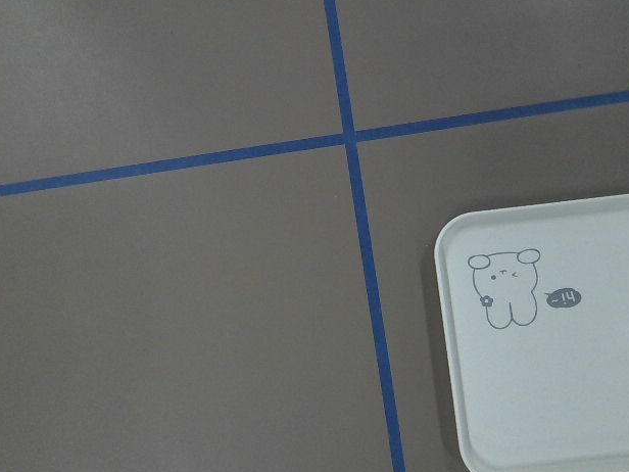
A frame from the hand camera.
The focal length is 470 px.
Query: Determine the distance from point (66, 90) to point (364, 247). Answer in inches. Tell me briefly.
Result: ~11.8 inches
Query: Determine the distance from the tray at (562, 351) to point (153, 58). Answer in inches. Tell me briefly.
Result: ~17.0 inches
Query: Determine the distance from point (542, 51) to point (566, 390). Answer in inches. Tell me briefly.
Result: ~11.3 inches
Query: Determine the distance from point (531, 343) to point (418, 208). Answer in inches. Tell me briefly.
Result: ~5.7 inches
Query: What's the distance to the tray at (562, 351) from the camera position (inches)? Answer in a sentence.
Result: I'd estimate 15.3 inches.
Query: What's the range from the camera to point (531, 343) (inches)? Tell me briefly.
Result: About 15.4 inches.
